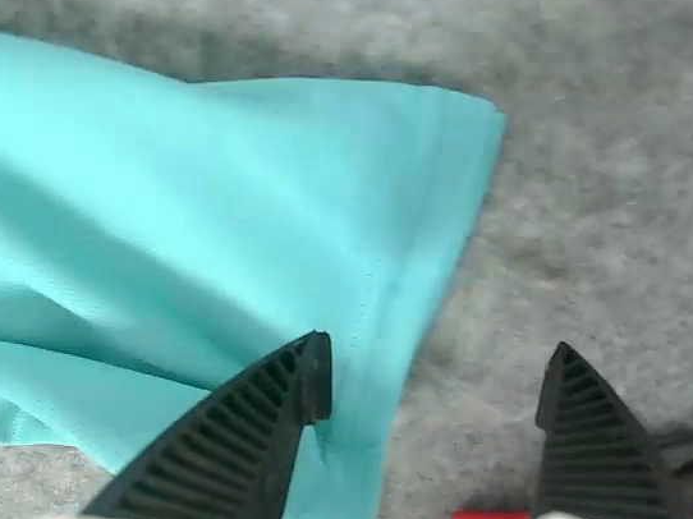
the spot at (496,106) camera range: 14.7 centimeters
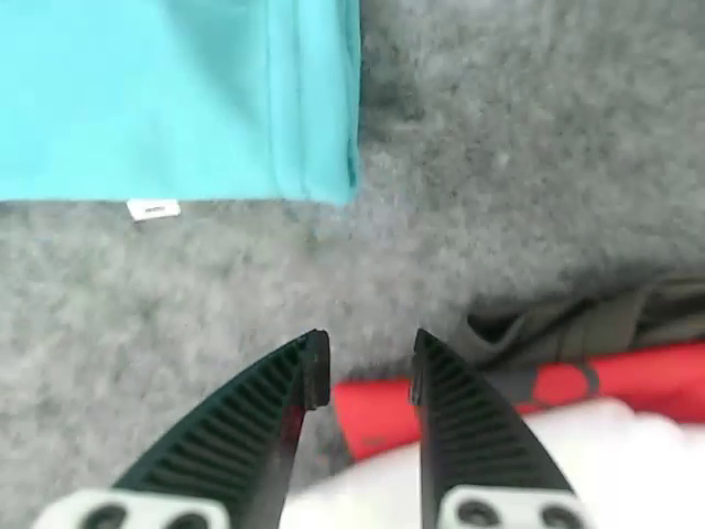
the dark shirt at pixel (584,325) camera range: 14.9 centimeters
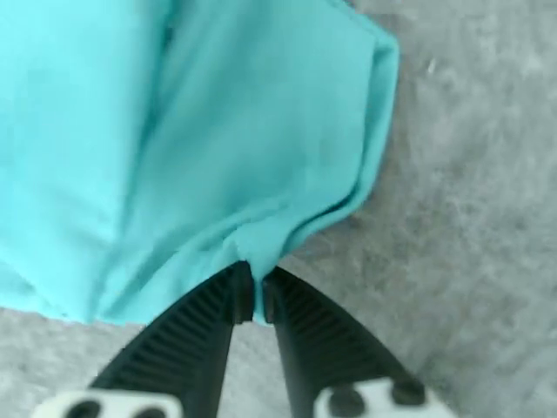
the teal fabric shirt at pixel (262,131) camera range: 12.8 centimeters
